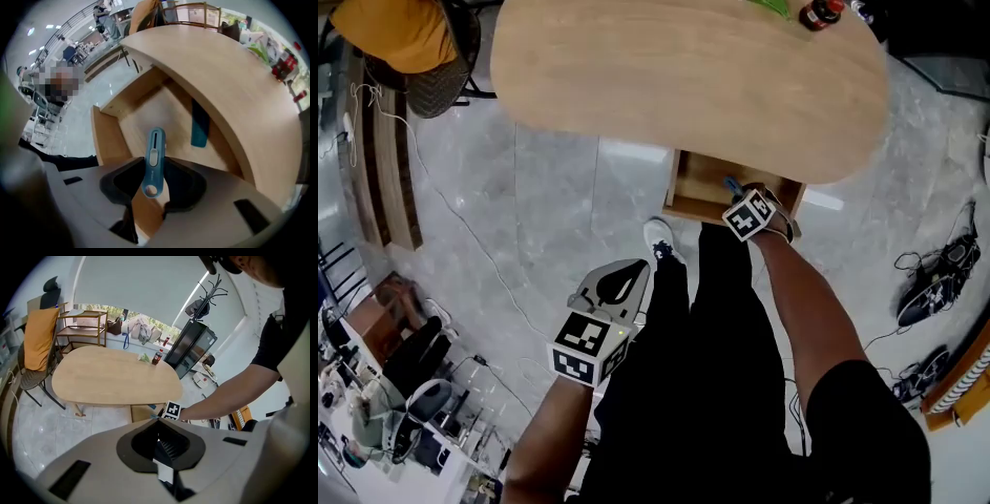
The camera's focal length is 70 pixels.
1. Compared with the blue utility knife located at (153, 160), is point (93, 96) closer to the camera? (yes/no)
no
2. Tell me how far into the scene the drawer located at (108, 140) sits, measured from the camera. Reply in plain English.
The camera is 6 in from the drawer located at (108, 140).
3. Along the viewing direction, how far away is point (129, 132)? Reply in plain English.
8 in from the camera.
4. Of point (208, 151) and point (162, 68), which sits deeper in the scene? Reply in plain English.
Point (208, 151) is more distant.
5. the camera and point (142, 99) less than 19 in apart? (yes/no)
yes
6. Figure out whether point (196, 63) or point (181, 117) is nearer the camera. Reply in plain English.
Should be point (196, 63).
